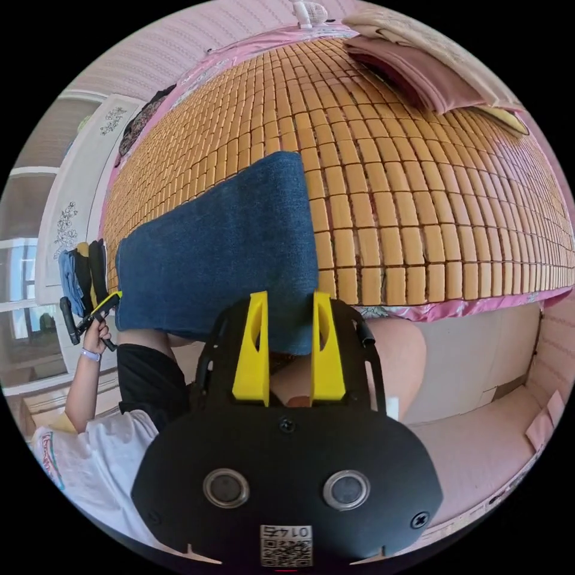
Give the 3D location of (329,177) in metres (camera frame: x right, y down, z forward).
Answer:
(0.047, -0.138, 0.168)

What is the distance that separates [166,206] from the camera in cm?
28.8

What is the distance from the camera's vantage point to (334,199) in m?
0.169

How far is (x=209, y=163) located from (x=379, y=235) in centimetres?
31.5

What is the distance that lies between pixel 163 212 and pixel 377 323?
467 millimetres

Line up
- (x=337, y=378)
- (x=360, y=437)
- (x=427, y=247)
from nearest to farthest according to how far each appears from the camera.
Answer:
(x=360, y=437)
(x=337, y=378)
(x=427, y=247)

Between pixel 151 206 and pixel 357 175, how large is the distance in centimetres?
47.9

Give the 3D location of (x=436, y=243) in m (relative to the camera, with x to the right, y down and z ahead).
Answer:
(0.158, -0.054, 0.134)

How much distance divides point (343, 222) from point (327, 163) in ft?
0.271

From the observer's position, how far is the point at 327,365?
2.70 inches

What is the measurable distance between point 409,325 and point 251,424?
0.680 feet

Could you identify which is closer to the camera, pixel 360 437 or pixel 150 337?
pixel 360 437

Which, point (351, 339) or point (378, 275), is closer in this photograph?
point (351, 339)

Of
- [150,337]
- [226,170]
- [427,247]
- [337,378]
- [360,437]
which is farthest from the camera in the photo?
[150,337]

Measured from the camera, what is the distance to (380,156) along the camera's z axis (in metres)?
0.143

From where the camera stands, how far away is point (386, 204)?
0.150 metres

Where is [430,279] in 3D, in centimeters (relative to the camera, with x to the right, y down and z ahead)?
(15.1, -1.6, 14.1)

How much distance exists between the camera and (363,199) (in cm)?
15.8

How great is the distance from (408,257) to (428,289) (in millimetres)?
41

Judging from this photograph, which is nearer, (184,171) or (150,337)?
(184,171)

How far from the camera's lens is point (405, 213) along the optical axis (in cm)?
14.3

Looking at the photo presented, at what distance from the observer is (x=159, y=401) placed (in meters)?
0.251

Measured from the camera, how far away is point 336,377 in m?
0.064
